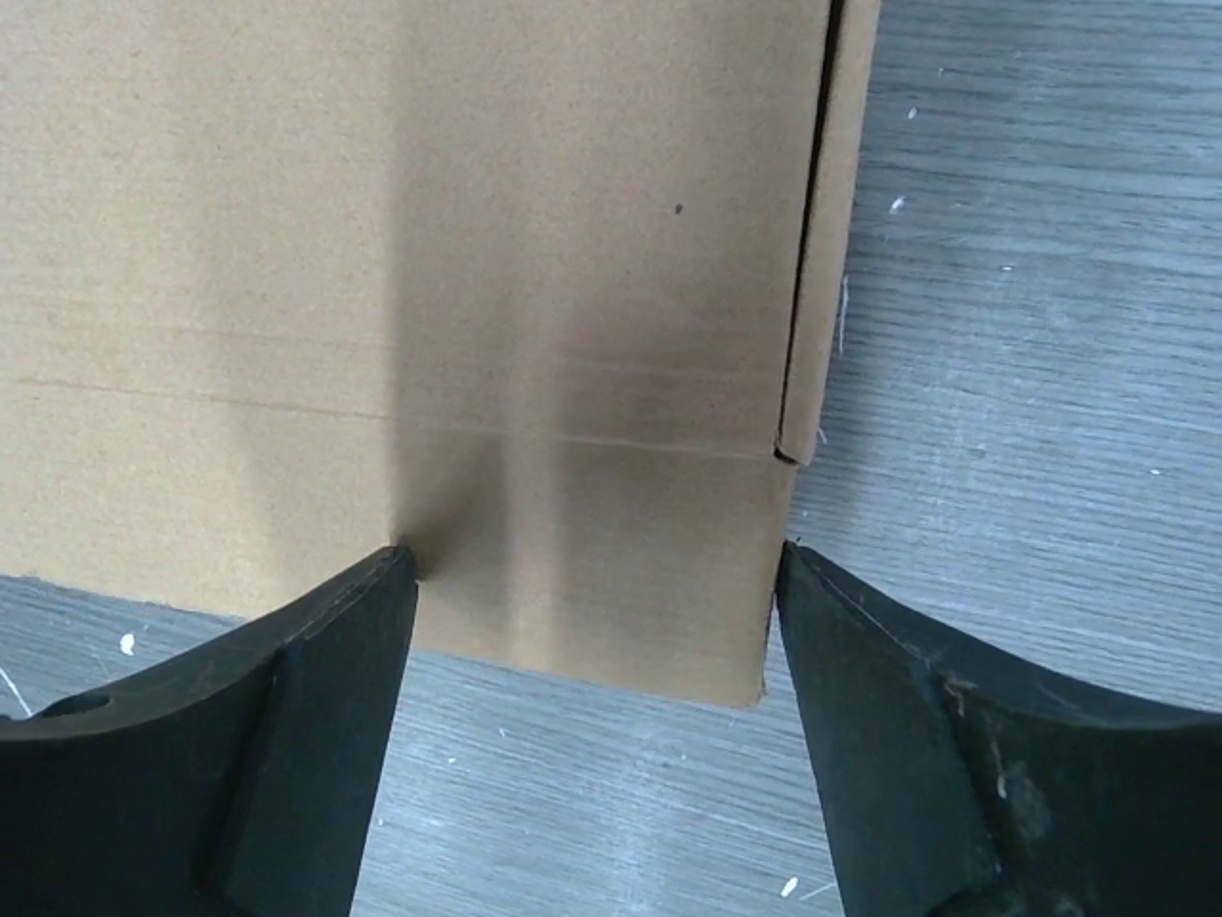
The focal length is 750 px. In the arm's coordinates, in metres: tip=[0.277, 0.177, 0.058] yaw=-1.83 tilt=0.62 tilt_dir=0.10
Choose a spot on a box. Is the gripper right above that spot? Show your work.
Box: at (422, 287)
Spot straight below the gripper: (589, 557)
Gap right in the picture ≈ -0.025 m
Gap up in the picture ≈ 0.053 m
Picture right, in the arm's axes = (cos(yaw), sin(yaw)) = (cos(-1.83), sin(-1.83)) = (-0.256, -0.967)
Picture up, in the arm's axes = (-sin(yaw), cos(yaw)) = (0.967, -0.256)
Move = gap right × picture right + gap up × picture up = -0.025 × (-0.256, -0.967) + 0.053 × (0.967, -0.256) = (0.058, 0.011) m
New position = tip + move = (0.277, 0.177) + (0.058, 0.011) = (0.335, 0.188) m
Length of the move = √(0.058² + 0.011²) = 0.059 m
Lined up (within 0.02 m)? 0.059 ≥ 0.02, so no
